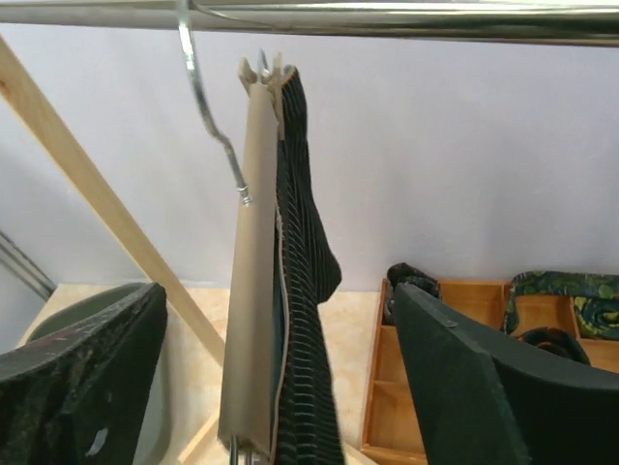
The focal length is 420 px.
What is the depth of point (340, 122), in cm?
49.7
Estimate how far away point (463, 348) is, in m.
0.093
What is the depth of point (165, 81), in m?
0.514
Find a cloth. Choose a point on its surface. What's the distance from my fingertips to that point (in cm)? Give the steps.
Where the fingertips would meet: at (284, 293), depth: about 14.9 cm
Cloth: at (615, 300), depth: about 53.9 cm
Ahead = object depth - fingertip depth = 53.9 - 14.9 = 39.0 cm
Right of the fingertips: about 42.2 cm
Down from the fingertips: about 6.5 cm
Total distance = sqrt(ahead^2 + right^2 + down^2) = sqrt(39.0^2 + 42.2^2 + 6.5^2) = 57.8 cm
